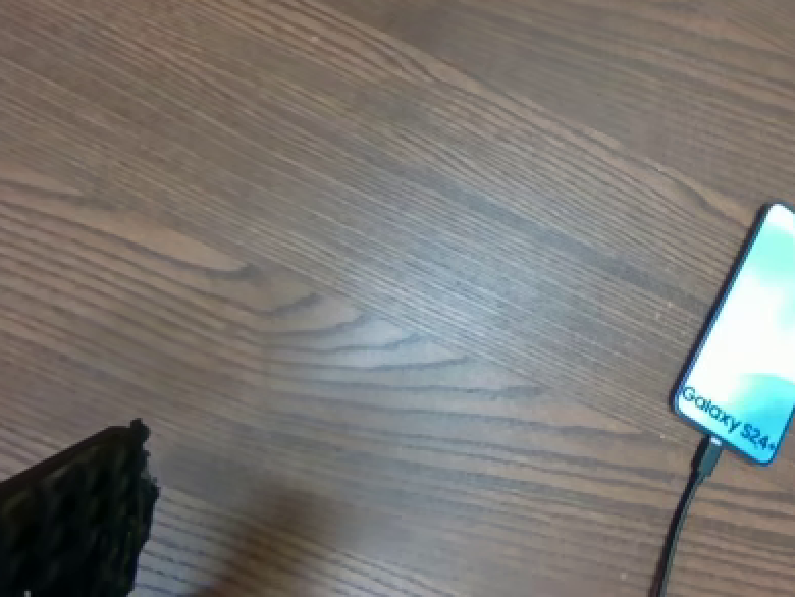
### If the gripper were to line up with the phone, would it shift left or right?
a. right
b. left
a

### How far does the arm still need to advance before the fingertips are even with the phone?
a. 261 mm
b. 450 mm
a

